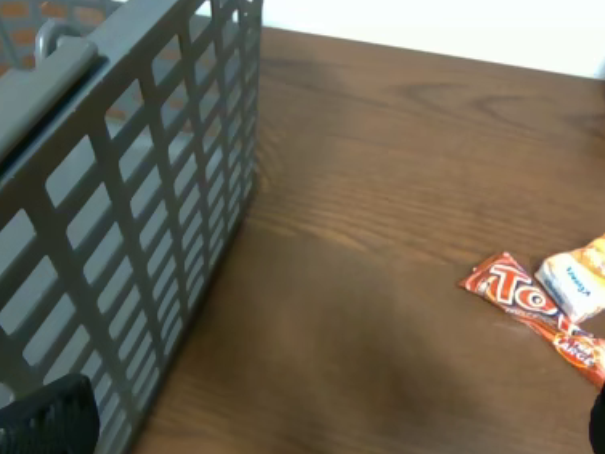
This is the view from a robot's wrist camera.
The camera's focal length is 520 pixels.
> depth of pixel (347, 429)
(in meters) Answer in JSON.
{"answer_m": 0.354}
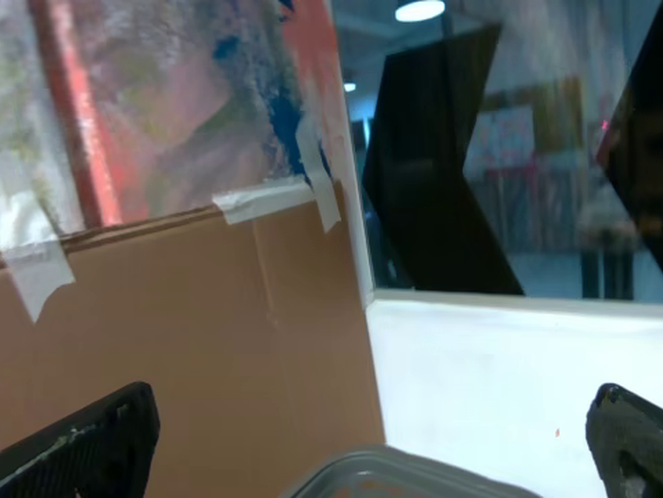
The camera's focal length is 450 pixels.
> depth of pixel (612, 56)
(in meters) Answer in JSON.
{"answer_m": 0.539}
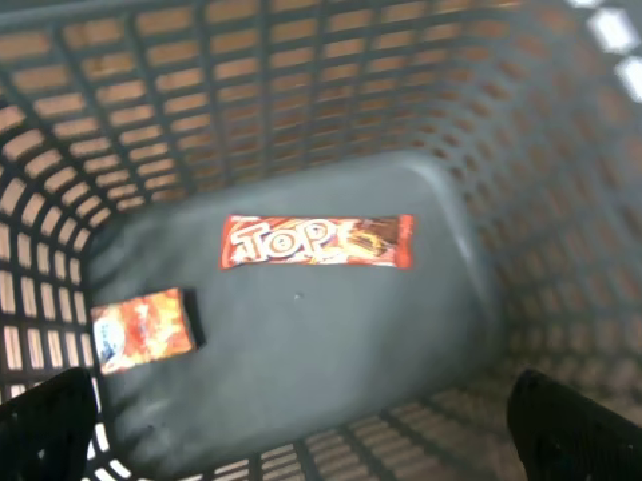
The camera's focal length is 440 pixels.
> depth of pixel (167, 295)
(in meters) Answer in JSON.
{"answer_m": 0.351}
